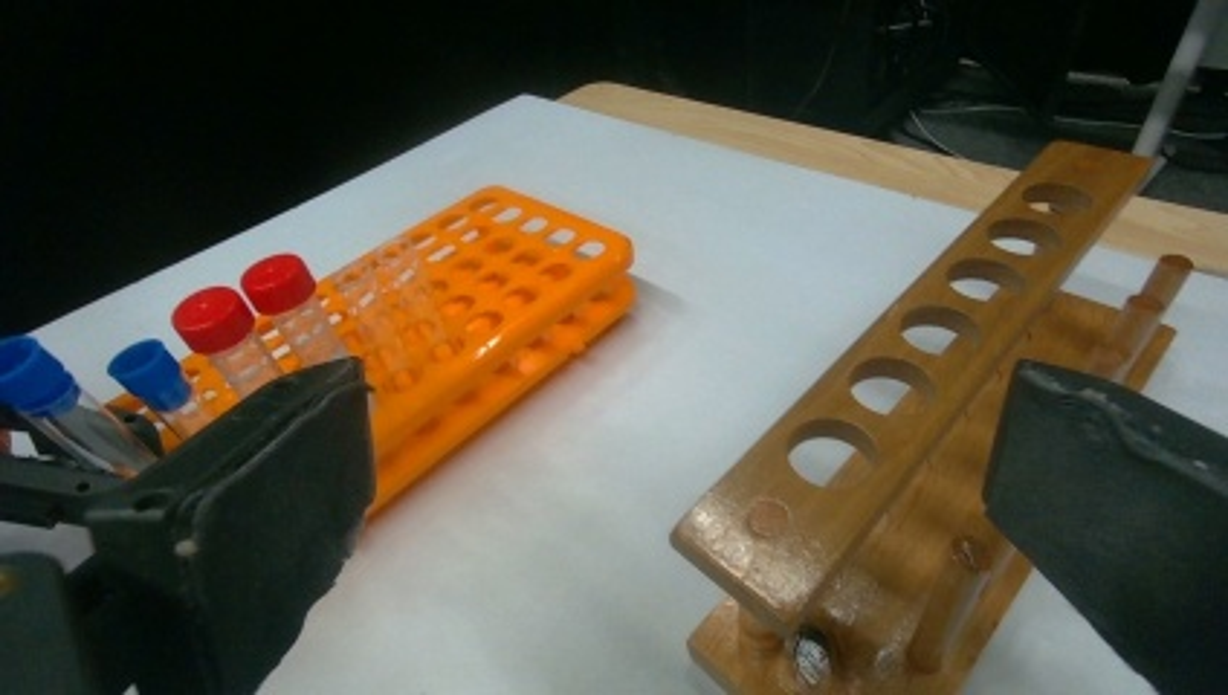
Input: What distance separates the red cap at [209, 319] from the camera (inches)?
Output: 7.4 inches.
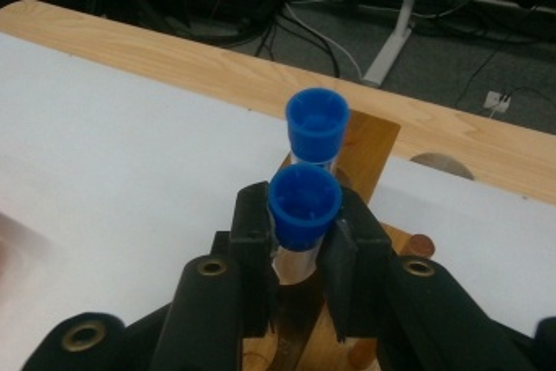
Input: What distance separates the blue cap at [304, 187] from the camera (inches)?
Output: 2.8 inches.
